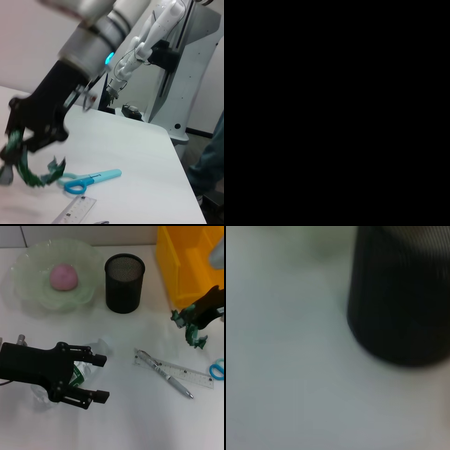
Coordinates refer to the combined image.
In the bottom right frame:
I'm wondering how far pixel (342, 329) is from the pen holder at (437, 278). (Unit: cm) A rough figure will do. approx. 11 centimeters
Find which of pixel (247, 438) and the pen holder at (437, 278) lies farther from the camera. pixel (247, 438)
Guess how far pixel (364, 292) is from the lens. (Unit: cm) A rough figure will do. approx. 26 centimeters
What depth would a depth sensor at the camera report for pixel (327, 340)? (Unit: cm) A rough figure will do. approx. 32 centimeters
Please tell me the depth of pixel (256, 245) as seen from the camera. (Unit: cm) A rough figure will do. approx. 36 centimeters
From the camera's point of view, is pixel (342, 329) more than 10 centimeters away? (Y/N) Y
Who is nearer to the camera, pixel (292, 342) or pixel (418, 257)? pixel (418, 257)
